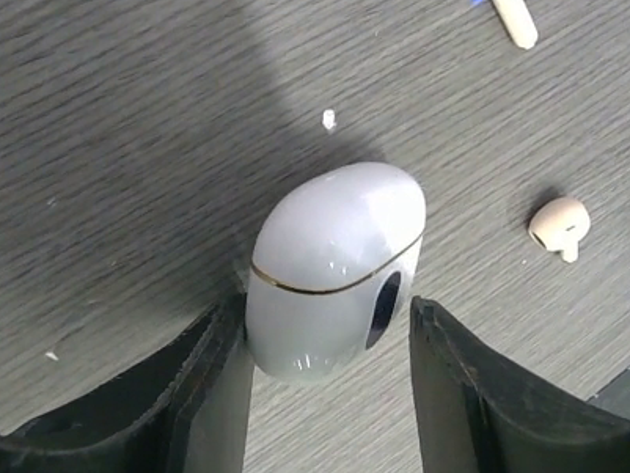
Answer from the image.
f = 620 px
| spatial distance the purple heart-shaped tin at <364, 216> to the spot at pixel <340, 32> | Not in the image |
| glossy white oval charging case (x, y) | <332, 267> |
| distance the spot at pixel <52, 368> to the spot at pixel <206, 465> | 2.3 inches |
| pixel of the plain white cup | Can't see any plain white cup |
| greater camera distance (the spot at pixel <99, 195>, the spot at pixel <192, 392>) | The spot at pixel <99, 195> |
